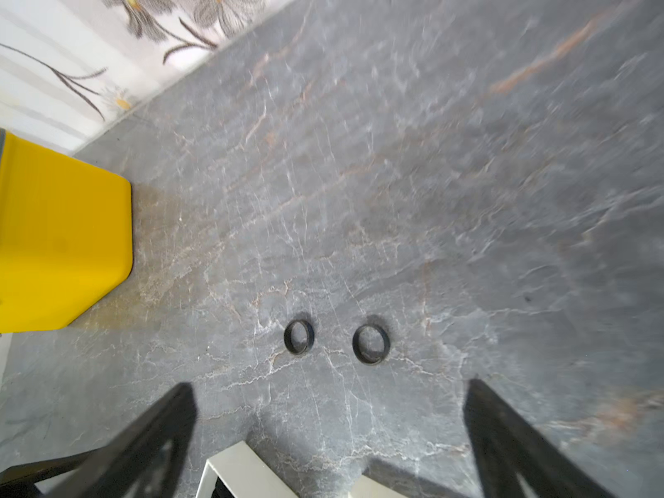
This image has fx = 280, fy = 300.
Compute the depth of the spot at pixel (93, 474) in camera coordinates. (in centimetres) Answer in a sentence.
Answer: The z-distance from the camera to the spot at pixel (93, 474) is 6.0 cm.
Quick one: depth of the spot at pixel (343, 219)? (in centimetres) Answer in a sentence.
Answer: The range from the camera to the spot at pixel (343, 219) is 22.1 cm.
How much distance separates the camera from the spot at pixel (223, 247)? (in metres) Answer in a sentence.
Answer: The spot at pixel (223, 247) is at a depth of 0.283 m.
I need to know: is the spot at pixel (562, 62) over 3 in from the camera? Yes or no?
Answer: yes
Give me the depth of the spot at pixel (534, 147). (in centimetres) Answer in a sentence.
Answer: The range from the camera to the spot at pixel (534, 147) is 16.7 cm.
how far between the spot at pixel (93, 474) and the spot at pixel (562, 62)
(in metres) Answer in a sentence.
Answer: The Euclidean distance from the spot at pixel (93, 474) to the spot at pixel (562, 62) measures 0.262 m.
